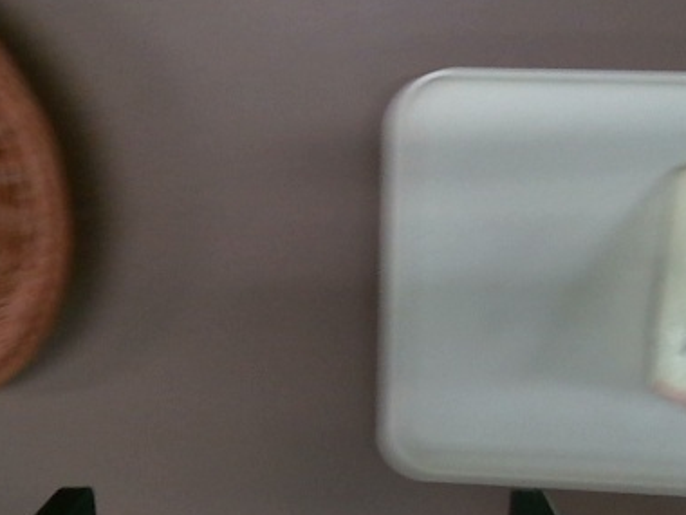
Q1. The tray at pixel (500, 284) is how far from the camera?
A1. 16.9 inches

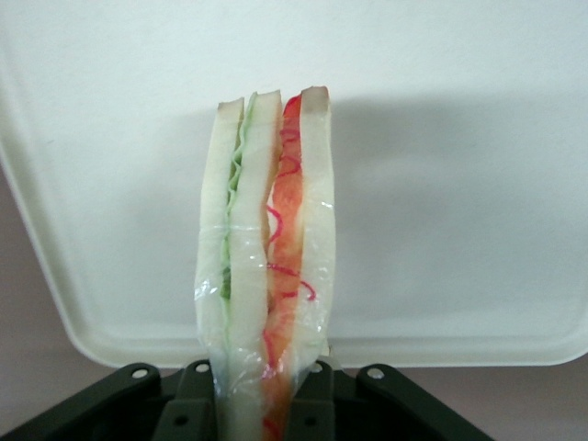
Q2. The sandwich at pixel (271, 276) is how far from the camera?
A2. 4.3 inches

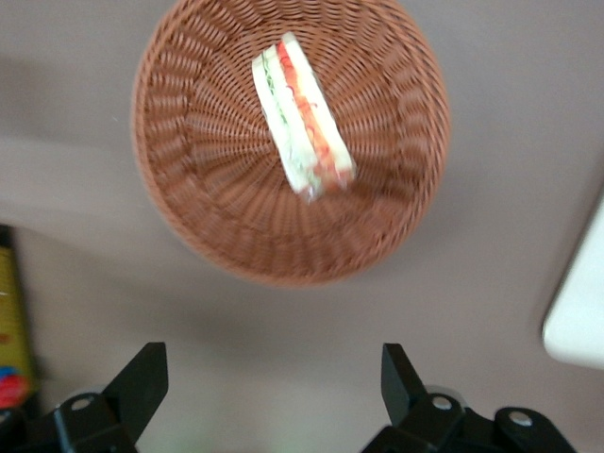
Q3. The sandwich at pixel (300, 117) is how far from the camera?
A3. 11.1 inches

